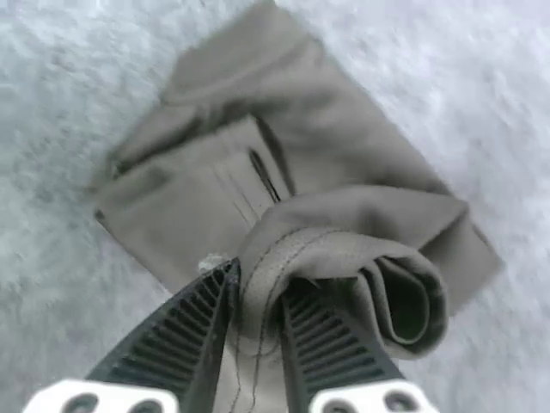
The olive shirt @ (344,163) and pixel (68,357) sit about 0.181 m from each other.
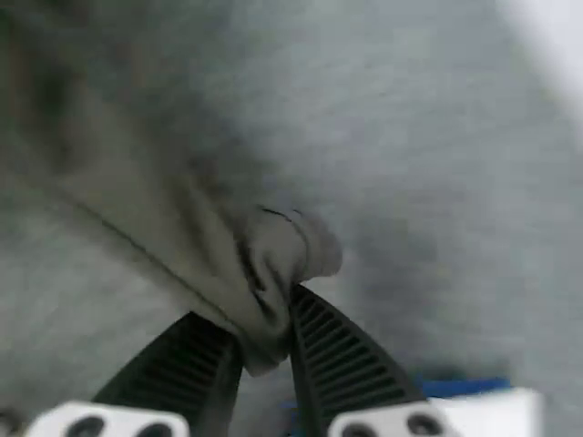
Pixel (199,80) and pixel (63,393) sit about 0.224 m from each other.
